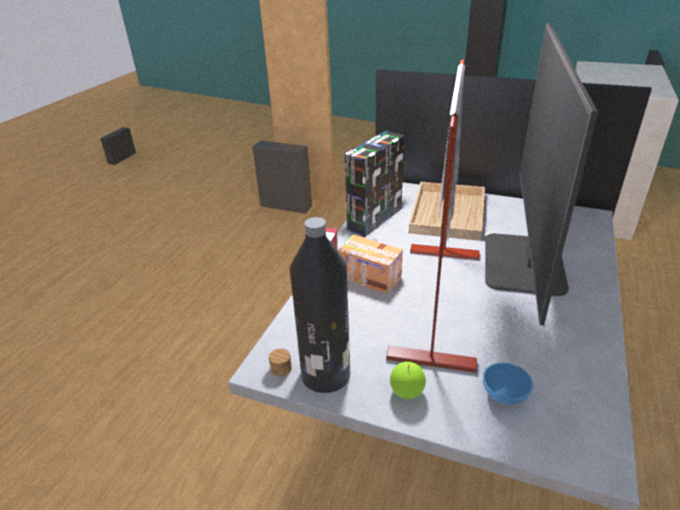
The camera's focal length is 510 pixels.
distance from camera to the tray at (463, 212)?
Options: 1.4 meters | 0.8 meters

1.4 meters

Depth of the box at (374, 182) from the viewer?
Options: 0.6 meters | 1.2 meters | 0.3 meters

1.2 meters

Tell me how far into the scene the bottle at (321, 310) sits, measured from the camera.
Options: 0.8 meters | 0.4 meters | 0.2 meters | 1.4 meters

0.8 meters

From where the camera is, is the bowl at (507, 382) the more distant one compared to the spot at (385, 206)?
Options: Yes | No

No

